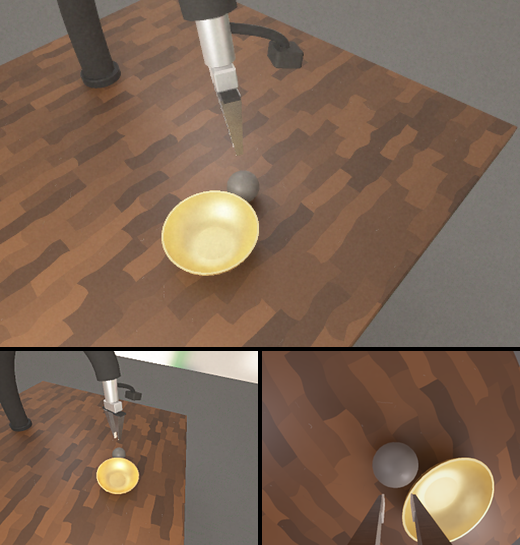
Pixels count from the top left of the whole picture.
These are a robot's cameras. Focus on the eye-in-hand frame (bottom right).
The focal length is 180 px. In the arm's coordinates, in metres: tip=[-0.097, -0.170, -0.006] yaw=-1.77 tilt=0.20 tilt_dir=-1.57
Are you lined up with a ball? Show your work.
Ball: at (395, 465)
Going straight down, the gripper lands at: (387, 474)
Error right in the image ≈ 0.008 m
Error up in the image ≈ 0.010 m
Image right, in the arm's axes = (cos(yaw), sin(yaw)) = (cos(-1.77), sin(-1.77)) = (-0.198, -0.980)
Image up, in the arm's axes = (-sin(yaw), cos(yaw)) = (0.980, -0.198)
Move = error right × image right + error up × image up = 0.008 × (-0.198, -0.980) + 0.010 × (0.980, -0.198) = (0.008, -0.010) m
New position = tip + move = (-0.097, -0.170) + (0.008, -0.010) = (-0.089, -0.180) m
Length of the move = √(0.008² + (-0.010)²) = 0.013 m
Lined up (within 0.02 m)? 0.013 < 0.02, so yes
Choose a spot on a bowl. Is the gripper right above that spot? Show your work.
Bowl: at (452, 496)
Going straight down, the gripper lands at: (387, 474)
Error right in the image ≈ 0.115 m
Error up in the image ≈ -0.081 m
Image right, in the arm's axes = (cos(yaw), sin(yaw)) = (cos(-1.77), sin(-1.77)) = (-0.198, -0.980)
Image up, in the arm's axes = (-sin(yaw), cos(yaw)) = (0.980, -0.198)
Move = error right × image right + error up × image up = 0.115 × (-0.198, -0.980) + (-0.081) × (0.980, -0.198) = (-0.102, -0.097) m
New position = tip + move = (-0.097, -0.170) + (-0.102, -0.097) = (-0.199, -0.267) m
Length of the move = √((-0.102)² + (-0.097)²) = 0.141 m
Lined up (within 0.02 m)? 0.141 ≥ 0.02, so no
